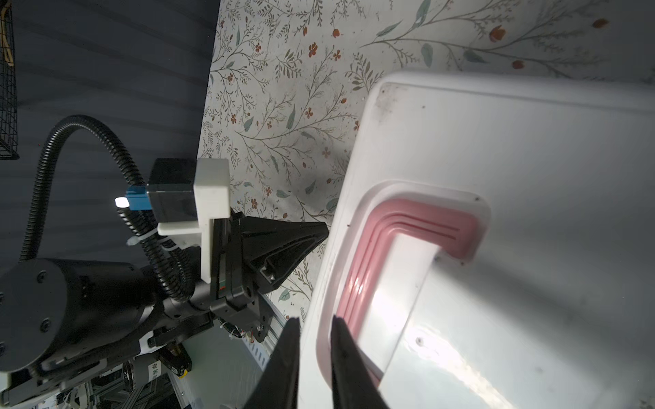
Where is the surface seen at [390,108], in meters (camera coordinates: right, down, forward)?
(0.040, -0.046, 0.124)

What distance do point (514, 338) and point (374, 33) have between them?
285 mm

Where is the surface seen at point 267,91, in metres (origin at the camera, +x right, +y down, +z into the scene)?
(-0.081, -0.169, 0.382)

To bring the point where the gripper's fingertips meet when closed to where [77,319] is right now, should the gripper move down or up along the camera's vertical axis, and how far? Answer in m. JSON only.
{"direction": "down", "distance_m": 0.018}

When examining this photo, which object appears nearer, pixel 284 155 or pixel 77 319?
pixel 77 319

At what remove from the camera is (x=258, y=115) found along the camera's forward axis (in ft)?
1.316

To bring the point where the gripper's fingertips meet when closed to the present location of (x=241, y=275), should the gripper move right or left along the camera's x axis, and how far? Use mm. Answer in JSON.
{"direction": "left", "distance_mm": 57}

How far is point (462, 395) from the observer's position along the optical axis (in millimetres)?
109

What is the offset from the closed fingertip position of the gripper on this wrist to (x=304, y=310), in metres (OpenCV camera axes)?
(-0.017, 0.109, 0.258)

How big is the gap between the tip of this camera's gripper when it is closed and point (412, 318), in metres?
0.061

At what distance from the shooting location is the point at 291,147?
1.161ft

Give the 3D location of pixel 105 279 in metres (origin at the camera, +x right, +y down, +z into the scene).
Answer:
(-0.146, 0.052, 0.159)

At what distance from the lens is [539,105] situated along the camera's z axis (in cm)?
8.8

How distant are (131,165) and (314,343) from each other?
0.586 feet

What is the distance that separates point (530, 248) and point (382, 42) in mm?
246

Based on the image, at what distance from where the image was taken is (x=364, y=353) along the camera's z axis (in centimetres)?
14.9

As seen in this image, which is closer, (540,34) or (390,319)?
(390,319)

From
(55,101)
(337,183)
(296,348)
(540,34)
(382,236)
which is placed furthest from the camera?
(55,101)

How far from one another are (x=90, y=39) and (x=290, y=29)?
0.350 meters

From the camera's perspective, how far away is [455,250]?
111 millimetres

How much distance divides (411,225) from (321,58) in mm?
269

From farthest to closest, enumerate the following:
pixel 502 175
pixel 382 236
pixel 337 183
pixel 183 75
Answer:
pixel 183 75
pixel 337 183
pixel 382 236
pixel 502 175

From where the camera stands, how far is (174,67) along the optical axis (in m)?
0.488

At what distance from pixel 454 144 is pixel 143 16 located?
57.7cm

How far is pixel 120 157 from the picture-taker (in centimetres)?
16.1

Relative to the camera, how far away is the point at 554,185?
0.286 ft

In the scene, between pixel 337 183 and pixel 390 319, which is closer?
pixel 390 319
